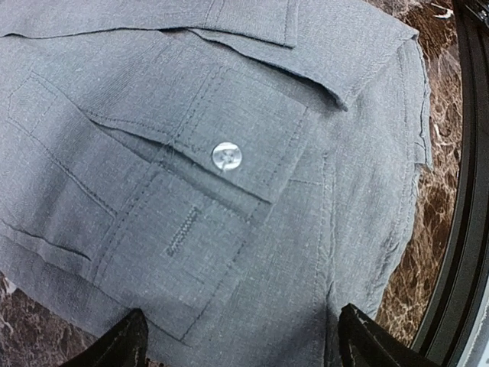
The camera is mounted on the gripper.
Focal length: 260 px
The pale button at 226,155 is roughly 1.2 centimeters across.
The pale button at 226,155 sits 10.5 centimeters from the camera.
